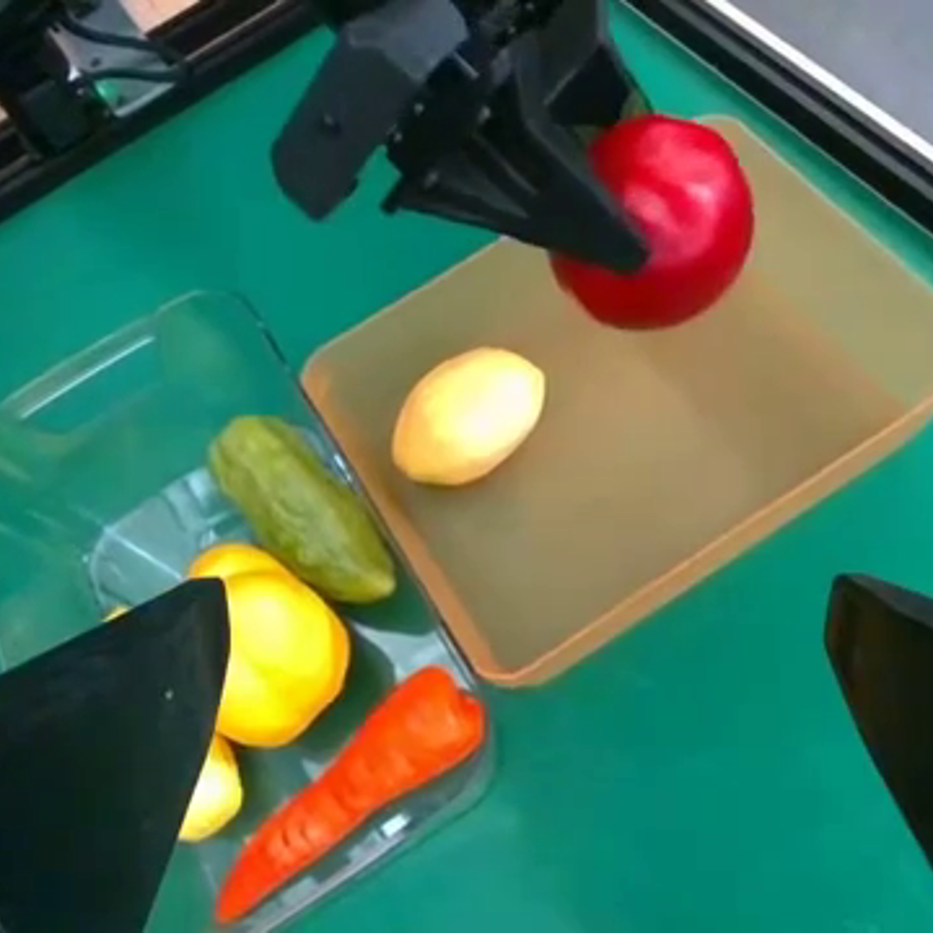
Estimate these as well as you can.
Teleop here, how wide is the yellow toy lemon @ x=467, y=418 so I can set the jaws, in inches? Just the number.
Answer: 2.1
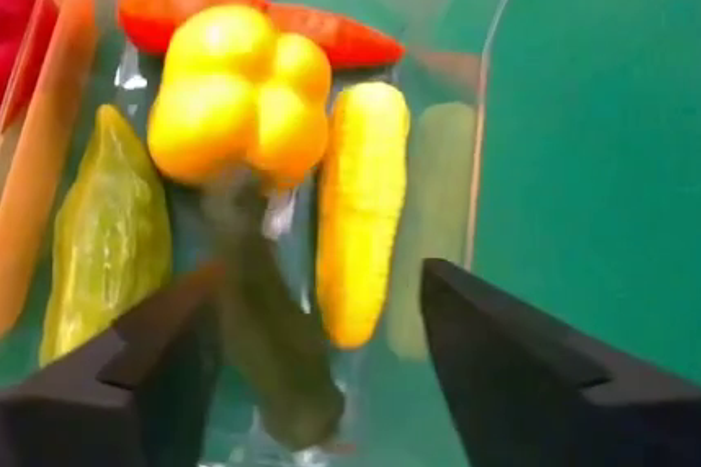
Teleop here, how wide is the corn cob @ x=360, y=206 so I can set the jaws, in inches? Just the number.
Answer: 1.4
